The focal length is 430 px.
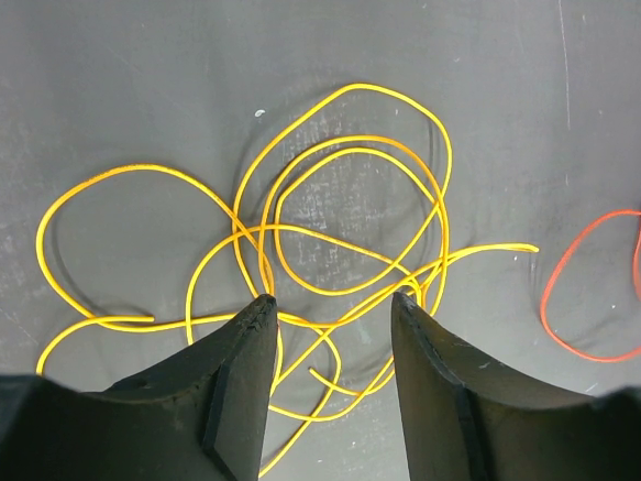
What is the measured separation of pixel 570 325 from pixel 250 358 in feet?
0.86

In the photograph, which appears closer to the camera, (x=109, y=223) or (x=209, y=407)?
(x=209, y=407)

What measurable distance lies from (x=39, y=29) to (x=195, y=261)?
0.10m

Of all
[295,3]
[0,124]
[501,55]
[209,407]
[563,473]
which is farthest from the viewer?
[501,55]

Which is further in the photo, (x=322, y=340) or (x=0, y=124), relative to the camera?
(x=322, y=340)

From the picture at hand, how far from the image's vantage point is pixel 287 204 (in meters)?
0.19

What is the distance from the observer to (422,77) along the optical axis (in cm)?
19.6

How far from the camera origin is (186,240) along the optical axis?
0.578ft

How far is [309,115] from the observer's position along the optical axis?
168 millimetres

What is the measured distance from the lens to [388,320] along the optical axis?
0.741 feet

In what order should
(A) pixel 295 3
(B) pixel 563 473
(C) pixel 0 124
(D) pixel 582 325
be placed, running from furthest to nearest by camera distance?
(D) pixel 582 325 > (A) pixel 295 3 > (C) pixel 0 124 > (B) pixel 563 473

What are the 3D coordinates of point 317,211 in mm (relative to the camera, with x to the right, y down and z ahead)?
(-1, -13, 194)

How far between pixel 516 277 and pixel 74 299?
0.751 ft

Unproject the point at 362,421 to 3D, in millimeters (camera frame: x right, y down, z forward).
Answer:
(23, 101, 238)

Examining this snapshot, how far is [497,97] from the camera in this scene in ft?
0.70

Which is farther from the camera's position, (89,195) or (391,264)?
(391,264)

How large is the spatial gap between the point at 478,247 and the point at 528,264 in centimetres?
4.4

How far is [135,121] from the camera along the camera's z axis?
15.8 cm

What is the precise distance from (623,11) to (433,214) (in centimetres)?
15.8

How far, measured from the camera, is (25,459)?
35 mm

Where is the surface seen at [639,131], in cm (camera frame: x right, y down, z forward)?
(19.6, -6.7, 25.9)

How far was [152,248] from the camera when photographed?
6.77 inches

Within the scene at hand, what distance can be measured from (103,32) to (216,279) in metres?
0.10
